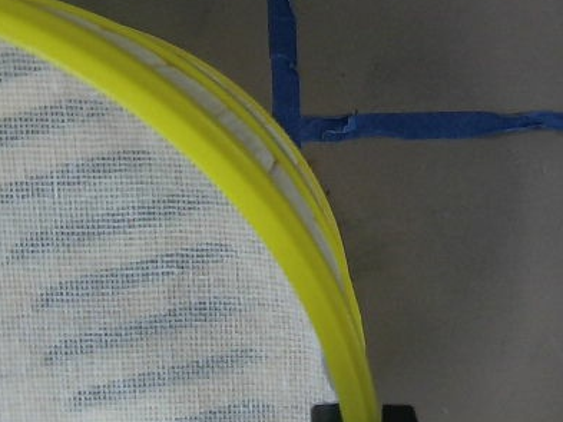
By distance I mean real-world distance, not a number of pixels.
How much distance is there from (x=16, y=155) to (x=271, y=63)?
0.092 m

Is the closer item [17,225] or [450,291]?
[17,225]

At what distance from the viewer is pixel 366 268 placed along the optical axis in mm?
253

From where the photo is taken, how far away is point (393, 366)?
26.0cm

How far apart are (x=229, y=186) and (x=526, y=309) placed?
16.6 cm

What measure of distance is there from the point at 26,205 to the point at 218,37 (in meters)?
0.088

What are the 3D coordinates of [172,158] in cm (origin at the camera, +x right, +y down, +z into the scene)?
(-3.1, -1.5, 19.4)

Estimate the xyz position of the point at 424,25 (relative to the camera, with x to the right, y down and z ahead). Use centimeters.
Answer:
(5.1, -6.6, 23.5)

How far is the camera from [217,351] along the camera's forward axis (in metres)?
0.207

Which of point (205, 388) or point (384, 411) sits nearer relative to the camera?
point (384, 411)

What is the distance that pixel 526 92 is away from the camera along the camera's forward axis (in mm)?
238

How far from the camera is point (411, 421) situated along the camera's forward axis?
14.6cm

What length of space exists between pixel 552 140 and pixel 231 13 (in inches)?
4.94

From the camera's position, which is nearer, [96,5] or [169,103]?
[169,103]

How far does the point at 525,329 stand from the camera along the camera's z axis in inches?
10.02

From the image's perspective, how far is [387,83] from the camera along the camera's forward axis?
24.0cm

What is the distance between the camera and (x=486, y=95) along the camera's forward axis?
239mm

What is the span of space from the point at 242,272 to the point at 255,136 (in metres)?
0.066

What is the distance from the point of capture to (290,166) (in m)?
0.146

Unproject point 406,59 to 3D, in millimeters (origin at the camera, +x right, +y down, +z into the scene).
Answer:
(45, -55, 238)

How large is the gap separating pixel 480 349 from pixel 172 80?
0.579 feet

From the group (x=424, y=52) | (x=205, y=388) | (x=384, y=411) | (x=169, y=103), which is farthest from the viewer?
(x=424, y=52)

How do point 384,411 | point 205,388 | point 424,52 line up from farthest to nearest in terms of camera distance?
point 424,52
point 205,388
point 384,411
